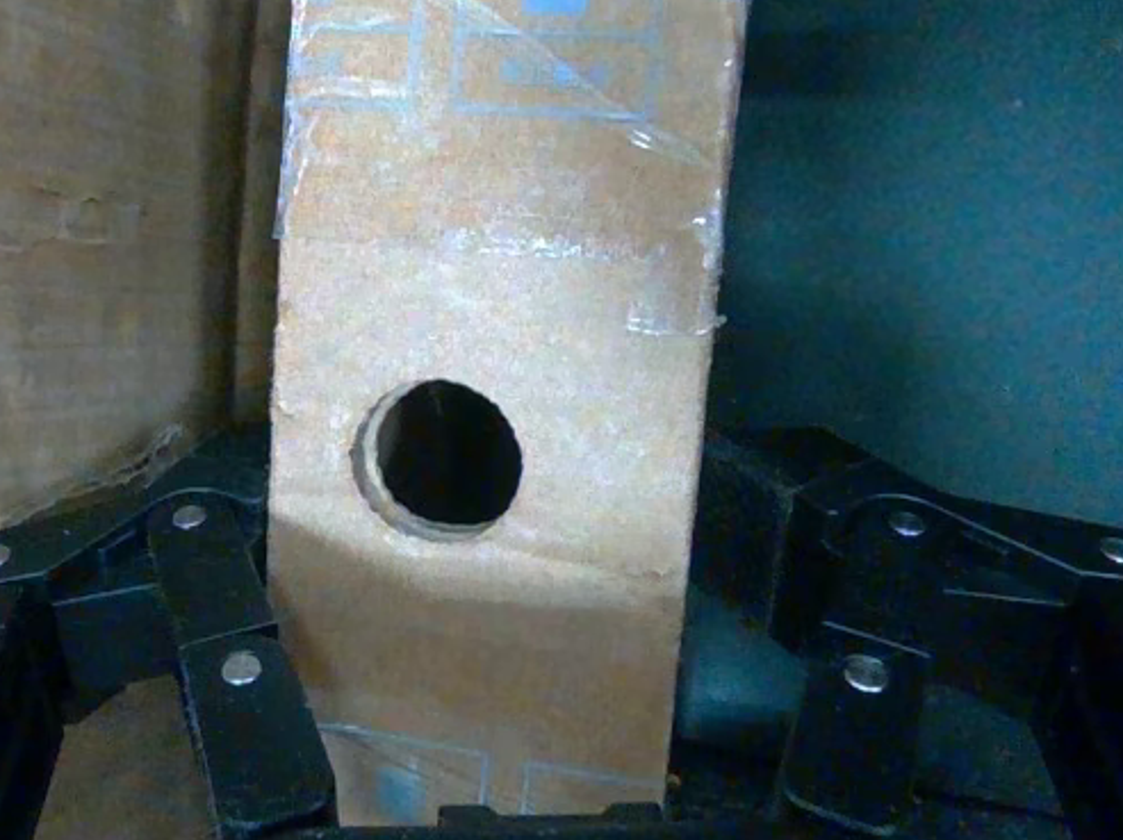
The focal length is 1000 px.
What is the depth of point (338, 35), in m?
0.118
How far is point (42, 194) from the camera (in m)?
0.119
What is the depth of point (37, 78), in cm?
11.6
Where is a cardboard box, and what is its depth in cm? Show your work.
Location: (499, 349)
Edge pixels: (275, 297), (719, 321)
Size in the image = √((719 − 275)² + (321 − 297)²) = 445 px
Actual size ≈ 5.3 cm
Depth = focal length × actual size ÷ size in the image = 1000 × 5.3 ÷ 445 = 11.9 cm
